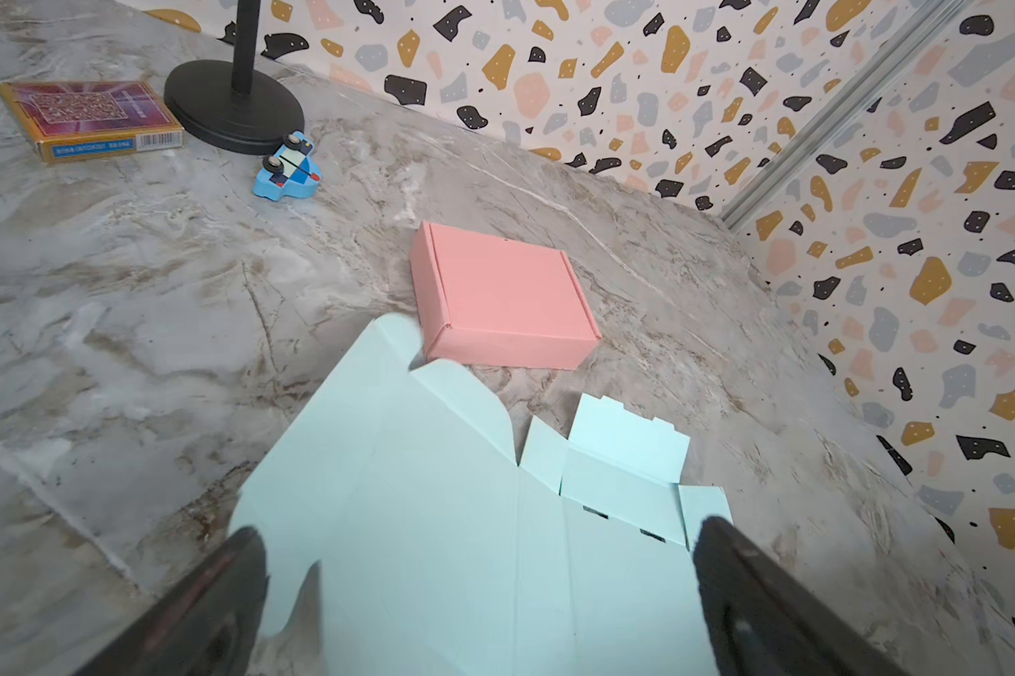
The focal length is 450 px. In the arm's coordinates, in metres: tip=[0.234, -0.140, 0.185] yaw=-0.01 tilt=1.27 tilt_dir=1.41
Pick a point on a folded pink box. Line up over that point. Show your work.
Folded pink box: at (498, 303)
Where the gripper would land: (305, 674)
Offset right in the picture ~ 0.089 m
Offset up in the picture ~ 0.219 m
Picture right, in the arm's axes = (cos(yaw), sin(yaw)) = (cos(-0.01), sin(-0.01)) = (1.000, -0.010)
Picture up, in the arm's axes = (-sin(yaw), cos(yaw)) = (0.010, 1.000)
Move = offset right * picture right + offset up * picture up = 0.089 * (1.000, -0.010) + 0.219 * (0.010, 1.000) = (0.091, 0.218) m
New position = tip + move = (0.234, -0.140) + (0.091, 0.218) = (0.325, 0.078) m
Distance to move = sqrt(0.091**2 + 0.218**2) = 0.236 m
Lined up to begin with (within 0.02 m)? 0.236 >= 0.02, so no
